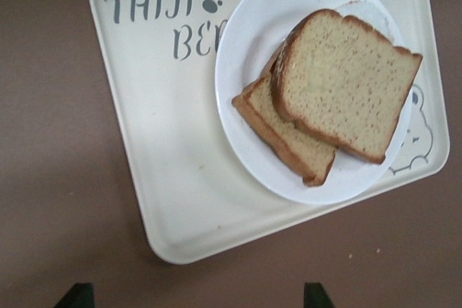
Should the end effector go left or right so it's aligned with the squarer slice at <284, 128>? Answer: Right!
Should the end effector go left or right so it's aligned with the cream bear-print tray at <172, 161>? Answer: Left!
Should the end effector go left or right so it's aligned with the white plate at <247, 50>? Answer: Right!
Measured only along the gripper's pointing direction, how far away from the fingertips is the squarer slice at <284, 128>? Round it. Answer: Roughly 16 centimetres ahead of the tips.
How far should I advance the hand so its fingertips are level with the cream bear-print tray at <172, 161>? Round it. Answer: 16 centimetres along the approach axis.
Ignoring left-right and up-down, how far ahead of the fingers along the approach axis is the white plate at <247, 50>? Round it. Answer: Approx. 18 centimetres.
